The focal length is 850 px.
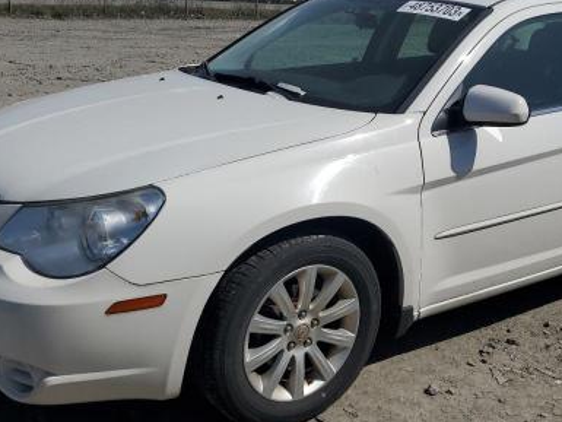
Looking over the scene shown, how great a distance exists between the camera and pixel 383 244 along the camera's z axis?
3.42m

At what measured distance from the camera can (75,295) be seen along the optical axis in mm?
2798

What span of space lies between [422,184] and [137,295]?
126 centimetres

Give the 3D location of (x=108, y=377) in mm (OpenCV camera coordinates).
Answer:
(-581, 564, 2928)

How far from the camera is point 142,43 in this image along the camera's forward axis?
18.4 meters

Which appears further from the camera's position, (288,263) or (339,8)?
(339,8)

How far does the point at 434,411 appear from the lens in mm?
3505

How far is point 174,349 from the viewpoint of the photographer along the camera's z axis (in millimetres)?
2964

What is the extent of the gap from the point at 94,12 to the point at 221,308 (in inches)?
975

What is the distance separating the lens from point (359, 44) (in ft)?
14.2

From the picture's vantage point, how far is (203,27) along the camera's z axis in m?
24.8

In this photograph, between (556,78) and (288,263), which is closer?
(288,263)

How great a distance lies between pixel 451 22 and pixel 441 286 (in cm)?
121

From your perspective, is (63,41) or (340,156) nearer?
(340,156)

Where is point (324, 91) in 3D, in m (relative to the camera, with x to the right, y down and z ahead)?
(0.20, -0.53, 3.80)

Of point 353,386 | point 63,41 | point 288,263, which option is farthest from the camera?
point 63,41

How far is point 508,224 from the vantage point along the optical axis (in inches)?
149

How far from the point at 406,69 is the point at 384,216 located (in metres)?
0.81

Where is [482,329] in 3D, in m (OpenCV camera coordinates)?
(1.03, 0.61, 4.31)

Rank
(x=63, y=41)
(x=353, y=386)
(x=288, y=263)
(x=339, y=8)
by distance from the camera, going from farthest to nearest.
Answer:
1. (x=63, y=41)
2. (x=339, y=8)
3. (x=353, y=386)
4. (x=288, y=263)

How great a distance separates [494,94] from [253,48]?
1.59m

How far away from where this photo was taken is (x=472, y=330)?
169 inches

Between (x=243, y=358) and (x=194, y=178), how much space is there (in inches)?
26.4
